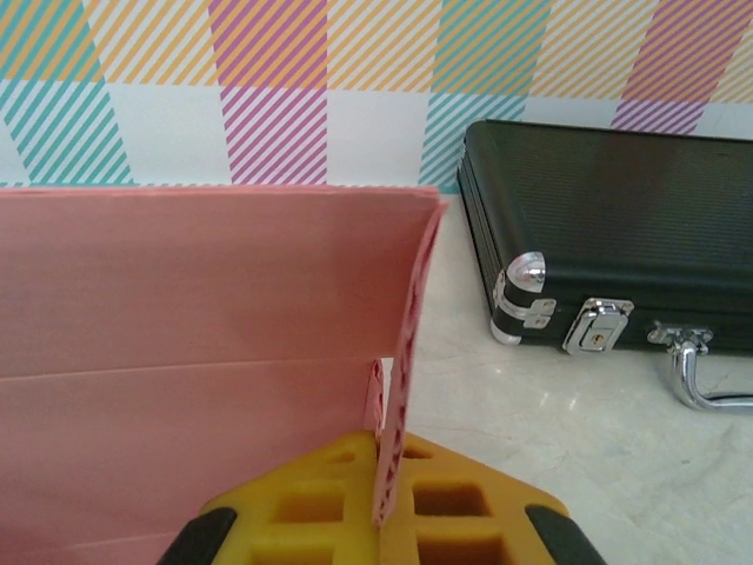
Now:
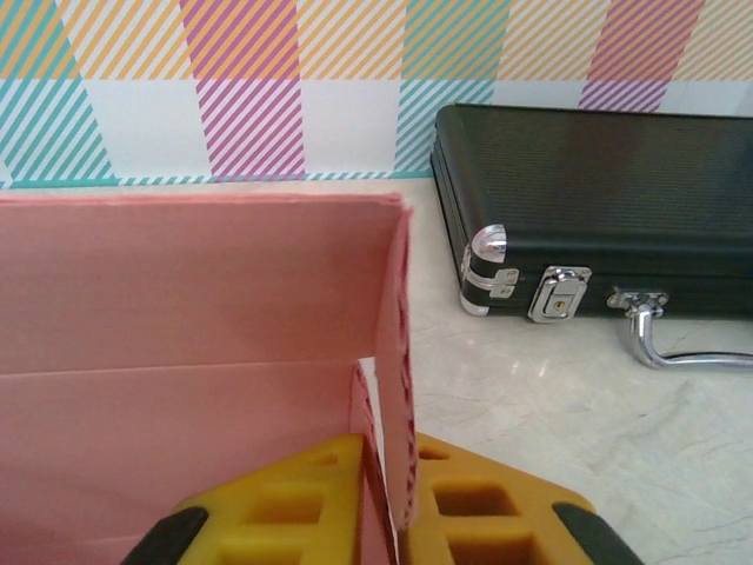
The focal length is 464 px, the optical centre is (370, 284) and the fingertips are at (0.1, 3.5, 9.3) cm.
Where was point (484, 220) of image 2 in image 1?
[519, 245]
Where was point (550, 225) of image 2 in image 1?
[589, 254]
